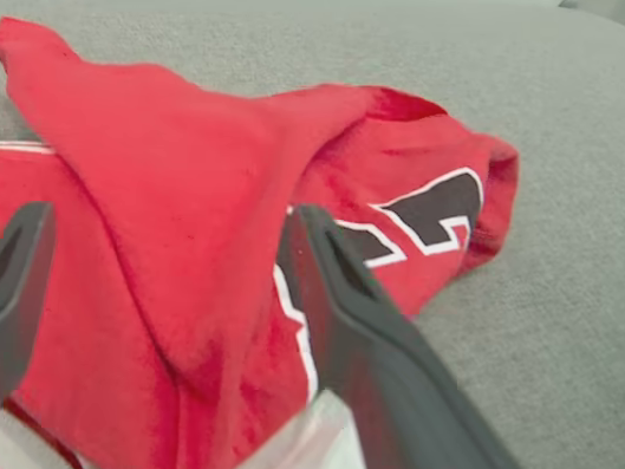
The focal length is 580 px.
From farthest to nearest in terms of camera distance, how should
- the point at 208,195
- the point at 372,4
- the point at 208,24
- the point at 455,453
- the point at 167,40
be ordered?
the point at 372,4, the point at 208,24, the point at 167,40, the point at 208,195, the point at 455,453

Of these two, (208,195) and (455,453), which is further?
(208,195)

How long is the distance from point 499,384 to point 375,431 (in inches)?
7.53

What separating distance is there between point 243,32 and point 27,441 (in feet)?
1.03

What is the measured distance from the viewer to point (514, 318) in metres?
0.28

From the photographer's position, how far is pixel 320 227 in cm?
10.0

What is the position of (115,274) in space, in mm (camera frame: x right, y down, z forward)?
(-49, 11, 141)

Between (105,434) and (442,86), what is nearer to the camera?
(105,434)

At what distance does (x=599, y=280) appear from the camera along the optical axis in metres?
0.32

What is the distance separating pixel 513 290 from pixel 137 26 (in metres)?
0.26

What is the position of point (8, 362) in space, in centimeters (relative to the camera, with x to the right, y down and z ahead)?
(-4.2, 1.9, 7.6)

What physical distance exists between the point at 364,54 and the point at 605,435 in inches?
10.48

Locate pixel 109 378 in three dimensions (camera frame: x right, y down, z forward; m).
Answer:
(-0.047, 0.034, 0.131)

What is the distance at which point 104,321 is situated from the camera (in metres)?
0.14

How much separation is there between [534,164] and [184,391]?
29.6 cm

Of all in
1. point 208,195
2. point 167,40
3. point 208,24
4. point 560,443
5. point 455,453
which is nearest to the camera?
point 455,453

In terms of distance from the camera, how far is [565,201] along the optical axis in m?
0.36

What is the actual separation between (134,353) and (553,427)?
0.18 m

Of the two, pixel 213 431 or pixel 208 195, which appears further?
pixel 208 195

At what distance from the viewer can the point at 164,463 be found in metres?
0.13

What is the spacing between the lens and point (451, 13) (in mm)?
543

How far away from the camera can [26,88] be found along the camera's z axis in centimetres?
19.5

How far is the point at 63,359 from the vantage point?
0.438ft
